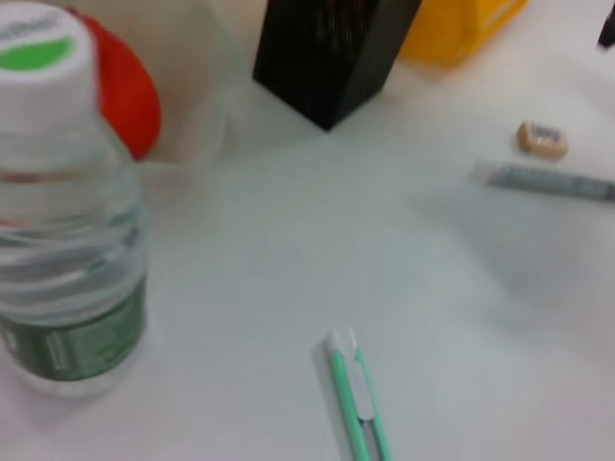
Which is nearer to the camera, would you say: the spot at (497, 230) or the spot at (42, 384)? The spot at (42, 384)
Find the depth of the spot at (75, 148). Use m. Roughly 0.172 m
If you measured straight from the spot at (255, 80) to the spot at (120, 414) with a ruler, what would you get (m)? Roughly 0.241 m
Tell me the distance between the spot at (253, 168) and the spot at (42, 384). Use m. Roughly 0.170 m
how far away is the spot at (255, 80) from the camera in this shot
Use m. Roughly 0.407 m
